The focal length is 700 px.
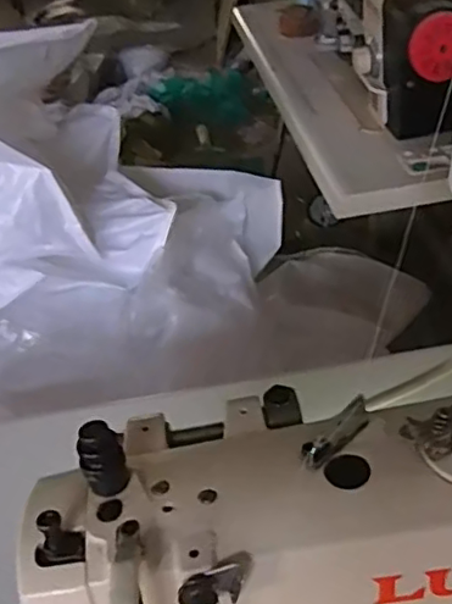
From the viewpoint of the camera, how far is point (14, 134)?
119.2cm

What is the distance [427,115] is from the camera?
111.9cm

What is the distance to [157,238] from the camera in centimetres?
116.0

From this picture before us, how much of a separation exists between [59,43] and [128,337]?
1.437ft

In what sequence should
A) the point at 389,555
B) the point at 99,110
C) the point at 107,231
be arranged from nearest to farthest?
the point at 389,555 → the point at 107,231 → the point at 99,110

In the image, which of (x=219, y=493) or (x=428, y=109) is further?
(x=428, y=109)

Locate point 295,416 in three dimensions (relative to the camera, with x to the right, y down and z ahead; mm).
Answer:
(37, 61, 368)

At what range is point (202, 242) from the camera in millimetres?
1264

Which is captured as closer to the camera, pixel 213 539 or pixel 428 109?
pixel 213 539

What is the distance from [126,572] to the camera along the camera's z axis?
271mm

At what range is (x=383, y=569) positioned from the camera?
0.292 m

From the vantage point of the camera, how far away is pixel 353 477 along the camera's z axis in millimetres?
307

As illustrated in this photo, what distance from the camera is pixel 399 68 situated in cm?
113.2

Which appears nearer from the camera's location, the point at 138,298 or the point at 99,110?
the point at 138,298

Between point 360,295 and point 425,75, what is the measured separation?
0.605m

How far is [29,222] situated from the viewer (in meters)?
1.044

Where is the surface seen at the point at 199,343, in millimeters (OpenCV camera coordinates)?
(-39, 63, 1047)

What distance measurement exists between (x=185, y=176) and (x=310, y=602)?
1.260 metres

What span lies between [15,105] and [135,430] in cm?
89.3

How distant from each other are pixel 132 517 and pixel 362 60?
1.078m

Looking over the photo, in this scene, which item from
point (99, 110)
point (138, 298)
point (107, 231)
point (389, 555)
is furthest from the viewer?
point (99, 110)

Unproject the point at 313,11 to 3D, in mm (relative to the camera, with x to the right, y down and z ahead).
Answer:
(219, -712, 1743)

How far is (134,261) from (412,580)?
90.8cm
